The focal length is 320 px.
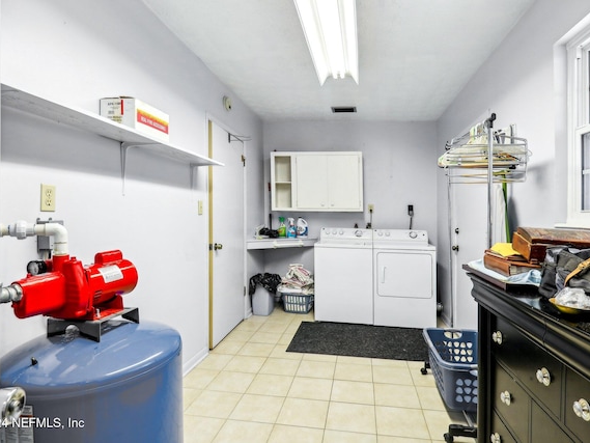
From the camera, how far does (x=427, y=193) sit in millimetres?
4265

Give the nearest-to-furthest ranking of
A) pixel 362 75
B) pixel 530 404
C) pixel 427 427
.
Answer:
pixel 530 404 < pixel 427 427 < pixel 362 75

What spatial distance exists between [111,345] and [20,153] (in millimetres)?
861

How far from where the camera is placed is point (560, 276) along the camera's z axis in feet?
3.06

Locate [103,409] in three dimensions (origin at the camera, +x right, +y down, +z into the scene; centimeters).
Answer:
(-57, 56, 96)

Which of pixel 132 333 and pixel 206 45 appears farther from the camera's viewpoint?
pixel 206 45

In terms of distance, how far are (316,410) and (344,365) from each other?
0.67 m

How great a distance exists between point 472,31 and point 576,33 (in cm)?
76

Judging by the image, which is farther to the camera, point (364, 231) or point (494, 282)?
point (364, 231)

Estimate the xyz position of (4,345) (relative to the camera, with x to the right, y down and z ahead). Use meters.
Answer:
(-1.10, 0.47, 1.22)

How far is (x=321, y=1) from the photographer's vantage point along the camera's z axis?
1.71 m

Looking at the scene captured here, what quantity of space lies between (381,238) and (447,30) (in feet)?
7.54

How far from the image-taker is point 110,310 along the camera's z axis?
4.19ft

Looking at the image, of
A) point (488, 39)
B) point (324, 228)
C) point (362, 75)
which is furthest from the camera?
point (324, 228)

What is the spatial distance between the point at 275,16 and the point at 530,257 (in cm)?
201

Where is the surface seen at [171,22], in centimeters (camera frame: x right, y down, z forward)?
(-84, -136, 217)

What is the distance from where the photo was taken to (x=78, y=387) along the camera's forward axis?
92 cm

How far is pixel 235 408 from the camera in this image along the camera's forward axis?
209 cm

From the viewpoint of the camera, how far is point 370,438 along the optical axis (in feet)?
5.89

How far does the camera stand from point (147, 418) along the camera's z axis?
106cm

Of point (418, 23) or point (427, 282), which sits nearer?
point (418, 23)

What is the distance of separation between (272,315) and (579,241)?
3376 millimetres

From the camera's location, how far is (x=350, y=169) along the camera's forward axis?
412 centimetres
